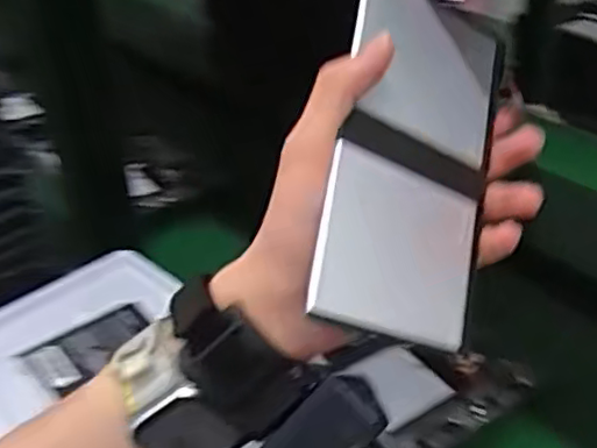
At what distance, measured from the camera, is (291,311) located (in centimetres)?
32.1

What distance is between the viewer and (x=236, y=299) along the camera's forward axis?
0.330m

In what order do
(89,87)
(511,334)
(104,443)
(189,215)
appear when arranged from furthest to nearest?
1. (89,87)
2. (189,215)
3. (511,334)
4. (104,443)

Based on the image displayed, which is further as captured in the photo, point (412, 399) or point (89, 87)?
point (89, 87)

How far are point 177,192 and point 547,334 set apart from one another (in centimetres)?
45.5

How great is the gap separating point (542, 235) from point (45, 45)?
83.8cm

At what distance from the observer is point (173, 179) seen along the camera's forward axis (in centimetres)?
91.2

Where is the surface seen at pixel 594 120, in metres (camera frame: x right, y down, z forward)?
(0.453, -0.159, 1.063)

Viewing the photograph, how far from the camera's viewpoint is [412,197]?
33.1 centimetres

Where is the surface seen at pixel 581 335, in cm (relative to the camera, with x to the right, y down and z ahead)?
(27.5, 10.8, 67.4)

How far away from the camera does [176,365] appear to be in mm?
328

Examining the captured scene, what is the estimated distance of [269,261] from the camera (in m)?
0.322

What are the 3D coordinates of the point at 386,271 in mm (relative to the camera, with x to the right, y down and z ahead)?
(40, 21, 317)

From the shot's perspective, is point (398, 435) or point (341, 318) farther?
point (398, 435)

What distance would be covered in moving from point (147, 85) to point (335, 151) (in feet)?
3.597

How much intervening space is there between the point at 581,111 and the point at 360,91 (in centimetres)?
87.0

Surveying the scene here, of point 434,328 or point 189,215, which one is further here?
point 189,215

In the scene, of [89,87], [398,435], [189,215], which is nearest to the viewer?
[398,435]

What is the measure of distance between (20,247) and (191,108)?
653mm

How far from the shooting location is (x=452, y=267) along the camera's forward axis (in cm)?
33.6

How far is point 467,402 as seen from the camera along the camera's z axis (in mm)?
579

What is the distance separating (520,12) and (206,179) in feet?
2.040

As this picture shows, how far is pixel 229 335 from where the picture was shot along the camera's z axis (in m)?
0.324
